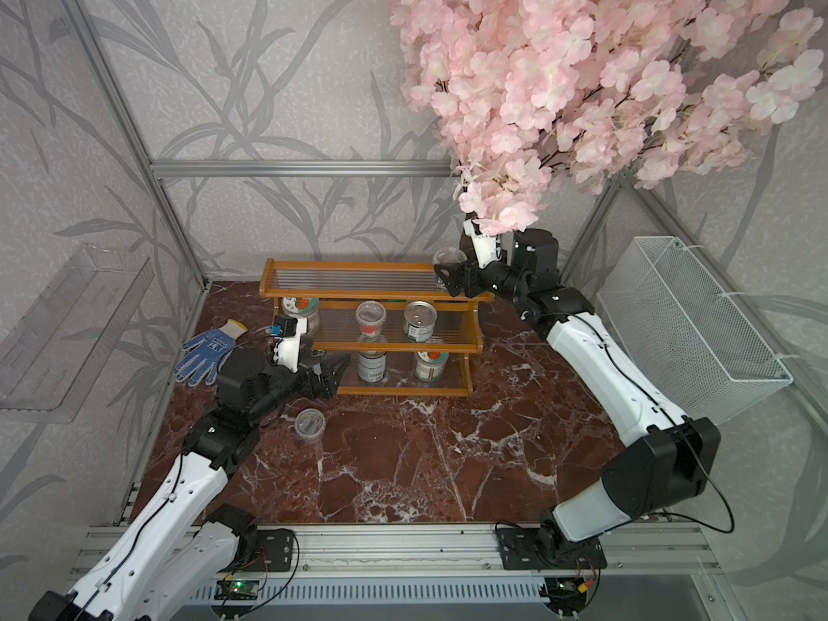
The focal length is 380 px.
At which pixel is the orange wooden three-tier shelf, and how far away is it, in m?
(402, 332), 0.894 m
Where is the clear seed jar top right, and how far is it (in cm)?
(445, 255), 80.1 cm
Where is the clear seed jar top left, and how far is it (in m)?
(310, 422), 0.866 m
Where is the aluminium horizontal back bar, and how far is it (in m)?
(162, 170), 0.952 m
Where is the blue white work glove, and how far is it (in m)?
(209, 348), 1.061 m
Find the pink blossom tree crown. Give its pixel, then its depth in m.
(518, 125), 0.474 m
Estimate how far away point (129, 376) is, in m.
0.92
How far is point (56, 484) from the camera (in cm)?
70.5
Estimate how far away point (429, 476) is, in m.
0.84
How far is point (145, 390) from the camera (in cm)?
97.8
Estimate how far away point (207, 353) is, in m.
1.05
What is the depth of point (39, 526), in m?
0.67
